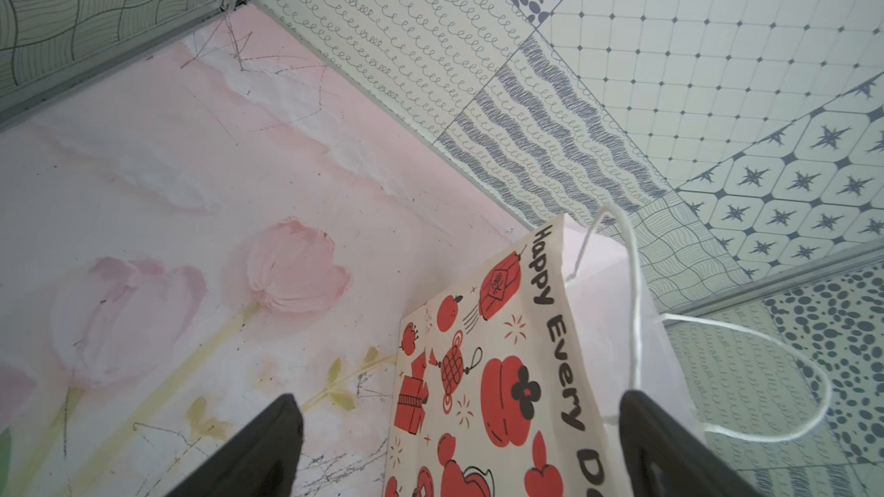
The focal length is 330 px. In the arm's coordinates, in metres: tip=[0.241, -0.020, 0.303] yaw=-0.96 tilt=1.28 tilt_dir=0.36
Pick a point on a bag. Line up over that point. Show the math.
Bag: at (527, 348)
Where the gripper would land: (236, 490)
Offset right in the image ≈ 0.117 m
Offset up in the image ≈ 0.068 m
Image right, in the arm's axes = (cos(yaw), sin(yaw)) = (cos(-0.96), sin(-0.96)) = (0.574, -0.819)
Image up, in the arm's axes = (-sin(yaw), cos(yaw)) = (0.819, 0.574)
Move = offset right × image right + offset up × image up = 0.117 × (0.574, -0.819) + 0.068 × (0.819, 0.574) = (0.123, -0.057) m
Target = tip + move = (0.241, -0.020) + (0.123, -0.057) = (0.364, -0.077) m
Distance to move = √(0.123² + (-0.057)²) = 0.136 m
Lined up before the move (within 0.02 m)? 0.136 ≥ 0.02, so no
